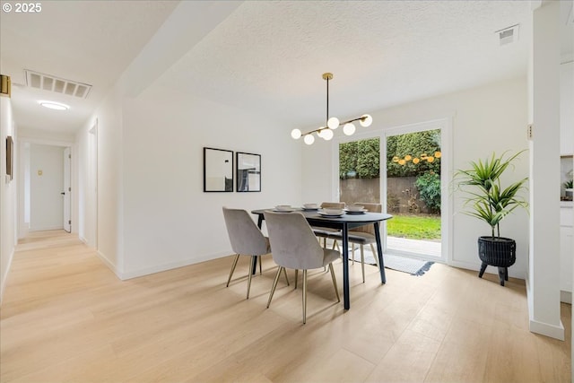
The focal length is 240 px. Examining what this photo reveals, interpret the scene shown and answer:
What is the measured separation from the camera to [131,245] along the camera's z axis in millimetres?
2811

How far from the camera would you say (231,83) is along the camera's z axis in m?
2.96

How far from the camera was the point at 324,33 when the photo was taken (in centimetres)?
197

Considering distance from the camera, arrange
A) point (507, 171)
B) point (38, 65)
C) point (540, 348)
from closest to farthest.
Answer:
point (540, 348), point (38, 65), point (507, 171)

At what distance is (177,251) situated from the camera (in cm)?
319

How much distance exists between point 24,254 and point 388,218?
17.3 feet

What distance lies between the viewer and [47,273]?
2951 mm

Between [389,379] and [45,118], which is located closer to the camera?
[389,379]

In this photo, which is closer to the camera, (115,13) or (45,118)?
(115,13)

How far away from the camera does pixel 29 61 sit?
236cm

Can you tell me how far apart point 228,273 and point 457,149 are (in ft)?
11.0

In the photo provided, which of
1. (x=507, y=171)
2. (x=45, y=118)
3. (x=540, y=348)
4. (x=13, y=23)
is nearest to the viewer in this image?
(x=540, y=348)

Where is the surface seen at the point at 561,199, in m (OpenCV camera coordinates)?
(2.55, 0.07, 2.25)

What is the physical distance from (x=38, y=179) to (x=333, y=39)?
753 cm

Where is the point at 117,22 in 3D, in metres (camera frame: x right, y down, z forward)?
(-1.30, -1.30, 1.87)

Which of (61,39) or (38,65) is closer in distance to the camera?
(61,39)

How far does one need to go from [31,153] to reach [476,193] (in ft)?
29.4

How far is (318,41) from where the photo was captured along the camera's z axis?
2072 mm

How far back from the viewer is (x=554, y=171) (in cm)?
162

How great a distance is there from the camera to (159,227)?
304 cm

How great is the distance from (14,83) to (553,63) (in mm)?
5083

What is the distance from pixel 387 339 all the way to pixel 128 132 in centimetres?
322

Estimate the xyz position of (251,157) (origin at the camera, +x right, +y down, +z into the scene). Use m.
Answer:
(-0.59, -0.57, 4.05)
